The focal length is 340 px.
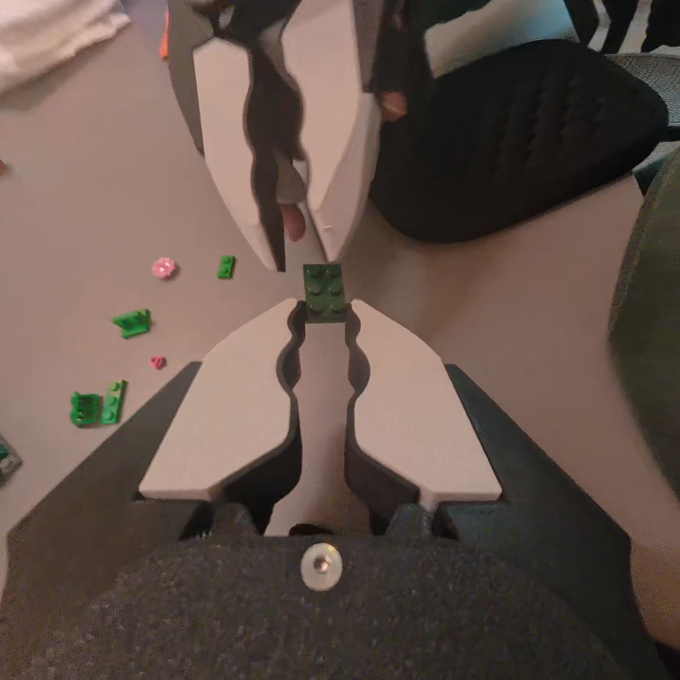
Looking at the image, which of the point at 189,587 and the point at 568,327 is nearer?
the point at 189,587

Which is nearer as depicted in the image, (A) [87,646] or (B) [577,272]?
(A) [87,646]

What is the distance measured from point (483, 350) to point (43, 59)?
19.64 inches

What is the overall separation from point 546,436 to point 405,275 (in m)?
0.11

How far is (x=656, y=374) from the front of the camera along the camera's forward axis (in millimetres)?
149

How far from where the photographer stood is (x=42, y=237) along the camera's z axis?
0.812 ft

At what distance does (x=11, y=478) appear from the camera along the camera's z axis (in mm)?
179

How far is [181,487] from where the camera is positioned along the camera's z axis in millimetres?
63

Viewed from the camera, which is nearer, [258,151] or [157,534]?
[157,534]

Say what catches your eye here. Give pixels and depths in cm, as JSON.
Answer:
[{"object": "black chair seat", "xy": [517, 141], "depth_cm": 20.7}, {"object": "small dark green studded plate", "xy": [325, 292], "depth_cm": 14.0}]

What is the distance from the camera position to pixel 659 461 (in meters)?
0.15

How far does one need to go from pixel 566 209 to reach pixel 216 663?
25.2 cm

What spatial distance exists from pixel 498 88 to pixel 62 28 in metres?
0.46

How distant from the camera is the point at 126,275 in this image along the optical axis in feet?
0.74

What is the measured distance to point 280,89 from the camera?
0.14 m

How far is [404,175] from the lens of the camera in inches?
8.22

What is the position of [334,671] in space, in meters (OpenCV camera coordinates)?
(-0.001, 0.038, 0.041)

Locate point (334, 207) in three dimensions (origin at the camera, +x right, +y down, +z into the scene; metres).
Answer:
(-0.003, -0.048, 0.121)
